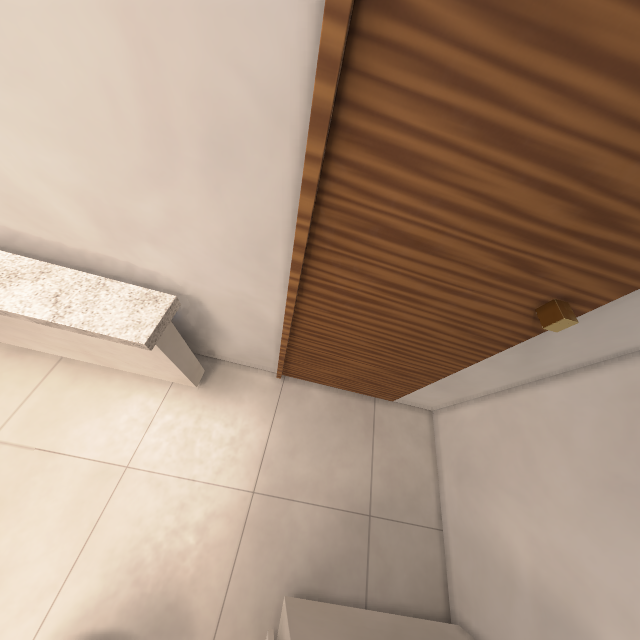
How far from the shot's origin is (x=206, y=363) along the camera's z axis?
138.2cm

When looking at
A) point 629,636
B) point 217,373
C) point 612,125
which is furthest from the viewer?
point 217,373

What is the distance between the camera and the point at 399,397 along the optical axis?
54.28 inches

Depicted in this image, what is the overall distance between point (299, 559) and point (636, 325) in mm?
1471

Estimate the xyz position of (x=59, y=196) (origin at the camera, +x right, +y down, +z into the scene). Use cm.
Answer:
(-66.4, -31.5, 58.2)

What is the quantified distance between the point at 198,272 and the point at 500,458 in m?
1.42

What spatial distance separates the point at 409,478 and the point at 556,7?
5.331 feet

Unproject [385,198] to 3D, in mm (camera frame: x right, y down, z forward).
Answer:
(125, -232, 435)

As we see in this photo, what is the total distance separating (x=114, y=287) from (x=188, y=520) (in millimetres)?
1044

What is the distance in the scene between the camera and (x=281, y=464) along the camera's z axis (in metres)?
1.20

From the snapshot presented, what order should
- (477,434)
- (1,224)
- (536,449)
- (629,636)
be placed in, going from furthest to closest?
(477,434), (536,449), (1,224), (629,636)

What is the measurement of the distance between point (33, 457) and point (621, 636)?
2106mm

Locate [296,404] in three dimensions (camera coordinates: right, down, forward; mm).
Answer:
(-141, 505, 1365)

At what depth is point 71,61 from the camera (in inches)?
14.07

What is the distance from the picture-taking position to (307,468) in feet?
3.97

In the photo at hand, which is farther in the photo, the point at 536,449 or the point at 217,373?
the point at 217,373

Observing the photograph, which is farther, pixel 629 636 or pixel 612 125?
pixel 629 636

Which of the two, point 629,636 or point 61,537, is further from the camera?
point 61,537

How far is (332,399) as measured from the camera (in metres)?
1.42

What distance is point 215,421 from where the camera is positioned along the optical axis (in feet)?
4.06

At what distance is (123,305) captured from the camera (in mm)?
695

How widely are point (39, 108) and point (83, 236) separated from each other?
36.3 centimetres

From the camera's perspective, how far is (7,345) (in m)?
1.22
